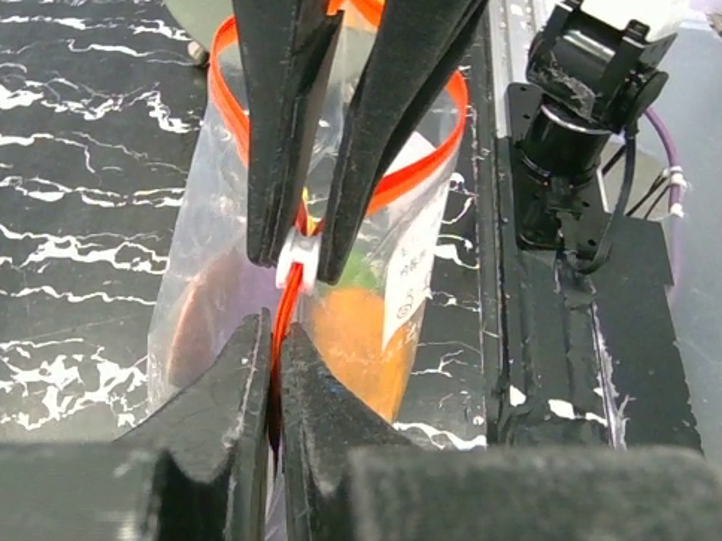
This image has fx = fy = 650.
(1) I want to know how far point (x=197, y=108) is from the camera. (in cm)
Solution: Depth: 56.3 centimetres.
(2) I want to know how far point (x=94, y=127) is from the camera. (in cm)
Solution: Depth: 53.3 centimetres.
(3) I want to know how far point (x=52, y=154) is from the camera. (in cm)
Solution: Depth: 50.8 centimetres.
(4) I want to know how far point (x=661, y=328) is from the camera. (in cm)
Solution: Depth: 47.8 centimetres.
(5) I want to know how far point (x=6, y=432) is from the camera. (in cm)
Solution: Depth: 36.8 centimetres.
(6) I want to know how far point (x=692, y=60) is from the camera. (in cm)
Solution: Depth: 69.3 centimetres.
